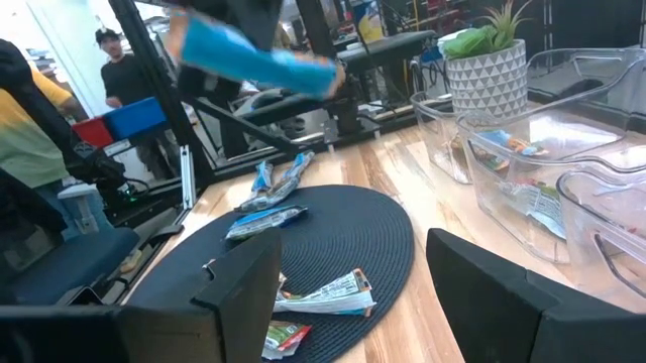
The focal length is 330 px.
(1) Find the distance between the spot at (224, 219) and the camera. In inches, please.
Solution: ~22.8 inches
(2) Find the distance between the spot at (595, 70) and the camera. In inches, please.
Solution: ~21.8 inches
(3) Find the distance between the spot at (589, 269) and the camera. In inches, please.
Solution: ~10.4 inches
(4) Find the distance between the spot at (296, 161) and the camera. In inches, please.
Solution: ~27.5 inches
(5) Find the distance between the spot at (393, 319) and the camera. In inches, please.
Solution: ~11.3 inches
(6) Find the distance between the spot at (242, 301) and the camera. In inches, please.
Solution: ~2.7 inches
